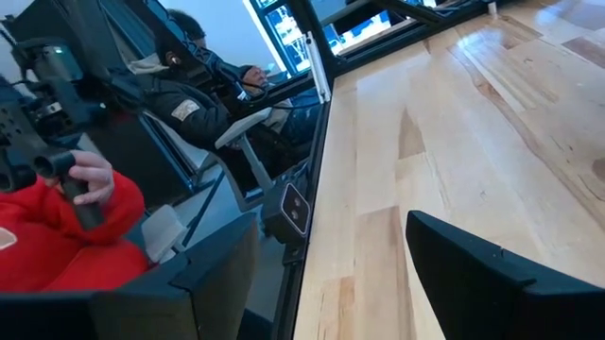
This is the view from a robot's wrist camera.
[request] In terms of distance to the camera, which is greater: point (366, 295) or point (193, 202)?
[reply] point (193, 202)
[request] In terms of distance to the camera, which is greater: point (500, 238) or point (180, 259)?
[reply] point (500, 238)
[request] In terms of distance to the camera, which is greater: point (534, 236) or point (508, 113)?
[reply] point (508, 113)
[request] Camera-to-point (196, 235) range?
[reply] 203.5 cm
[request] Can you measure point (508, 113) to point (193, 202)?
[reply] 244.7 cm
